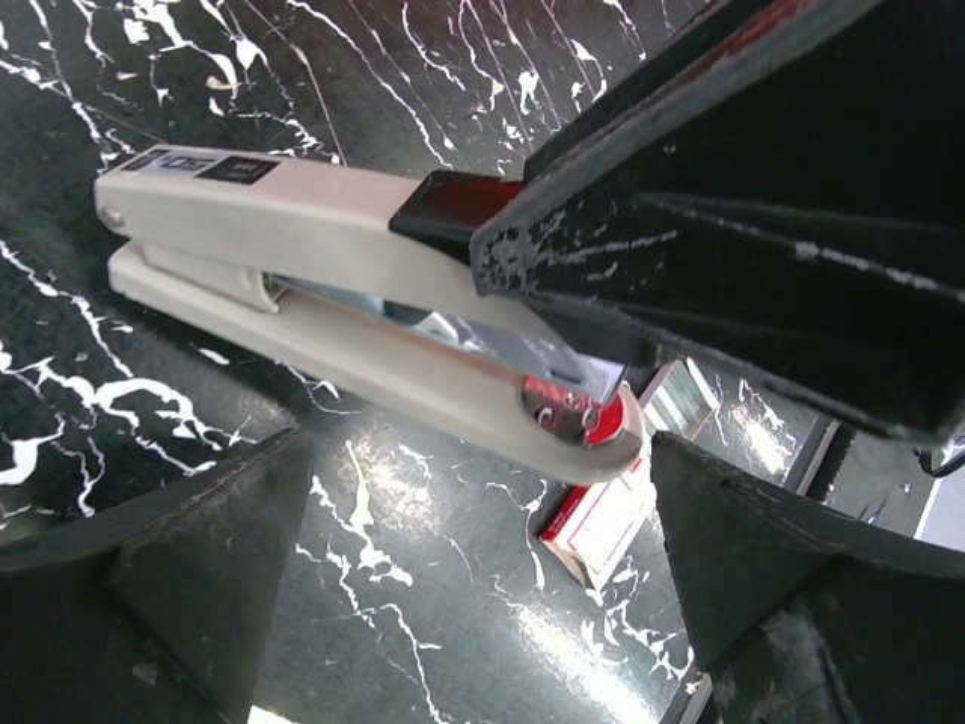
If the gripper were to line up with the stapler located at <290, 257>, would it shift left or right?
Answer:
left
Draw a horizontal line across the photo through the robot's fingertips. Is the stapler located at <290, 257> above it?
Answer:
yes
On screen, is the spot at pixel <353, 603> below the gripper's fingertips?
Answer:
yes
